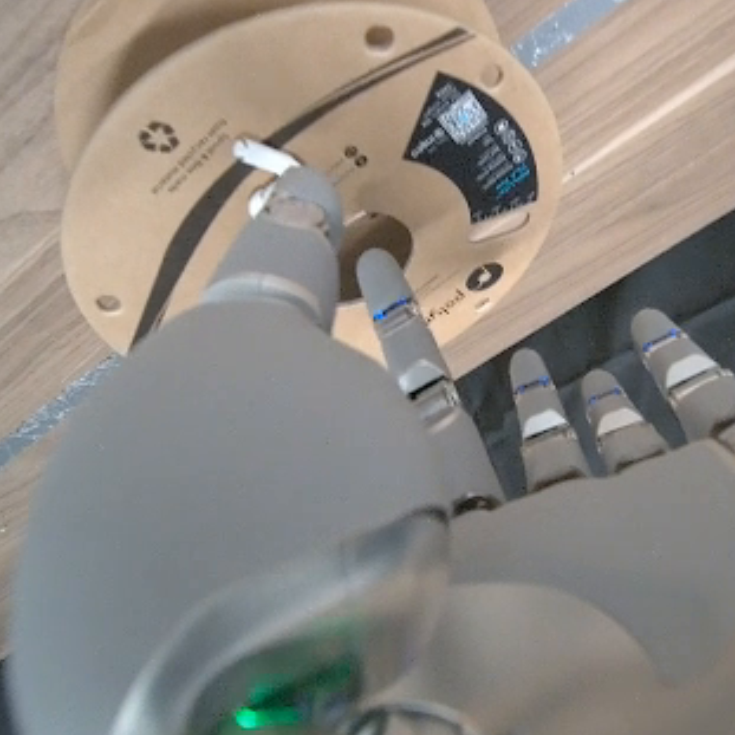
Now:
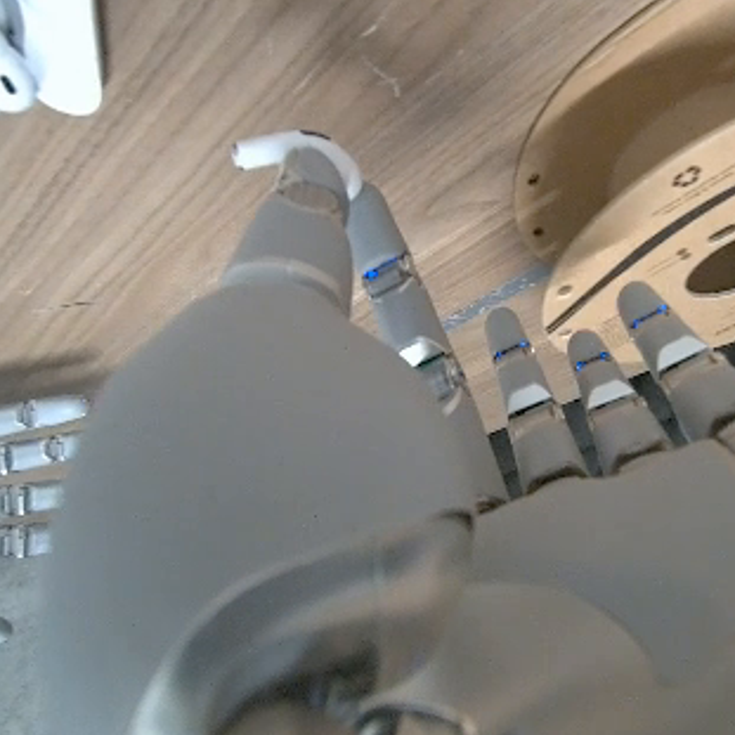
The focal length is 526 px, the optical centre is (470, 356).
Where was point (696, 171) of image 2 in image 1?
[165, 129]
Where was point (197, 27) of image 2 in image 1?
out of view
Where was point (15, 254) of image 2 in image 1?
out of view
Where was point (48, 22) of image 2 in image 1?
out of view
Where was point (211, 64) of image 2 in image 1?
out of view
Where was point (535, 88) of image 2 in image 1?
[22, 51]
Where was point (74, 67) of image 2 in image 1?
out of view
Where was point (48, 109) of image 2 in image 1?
out of view
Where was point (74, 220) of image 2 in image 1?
out of view
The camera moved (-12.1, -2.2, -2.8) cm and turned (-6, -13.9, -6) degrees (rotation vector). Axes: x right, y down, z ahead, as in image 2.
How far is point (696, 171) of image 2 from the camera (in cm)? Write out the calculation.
Same point in image 1: (165, 129)
Lens distortion: small, but non-square pixels can throw off triangulation
Depth by eye ≈ 18.4 cm
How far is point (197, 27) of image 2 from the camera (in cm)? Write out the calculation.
Same point in image 1: out of view, so can't triangulate
Depth by eye ≈ 17.6 cm
